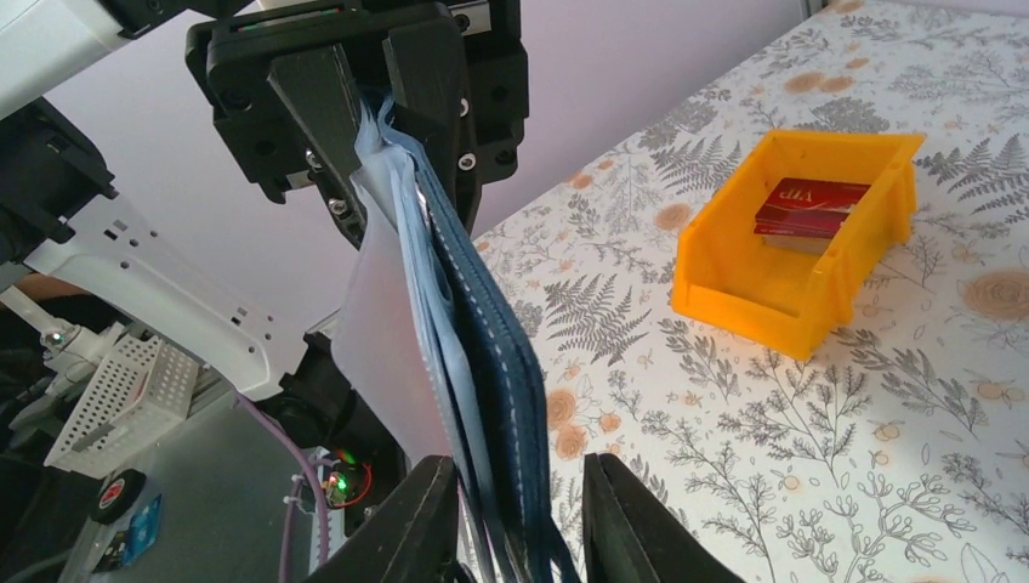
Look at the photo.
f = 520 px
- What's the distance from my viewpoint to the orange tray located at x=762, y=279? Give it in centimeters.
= 45.5
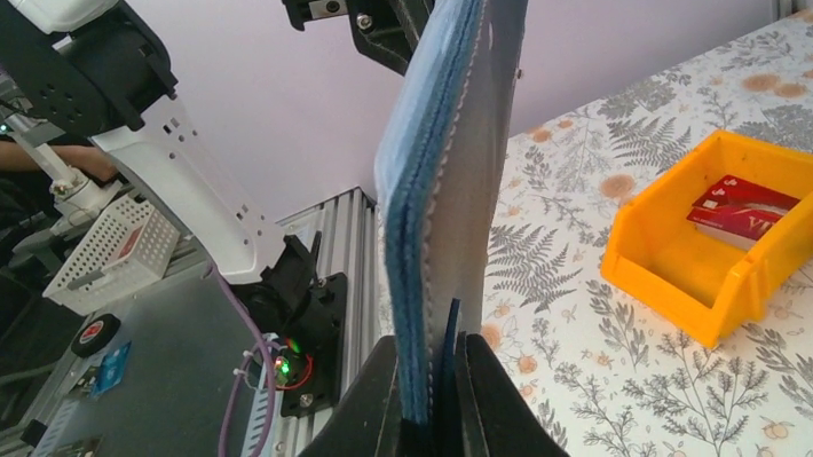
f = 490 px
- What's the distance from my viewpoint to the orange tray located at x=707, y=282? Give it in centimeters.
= 44.8
